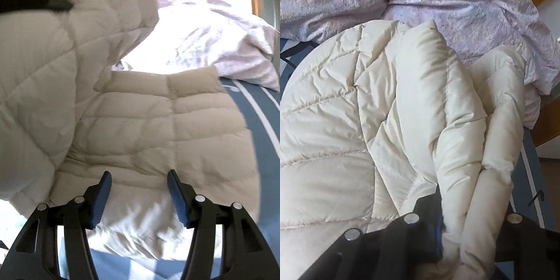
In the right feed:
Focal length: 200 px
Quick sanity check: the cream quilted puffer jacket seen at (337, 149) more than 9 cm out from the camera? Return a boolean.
True
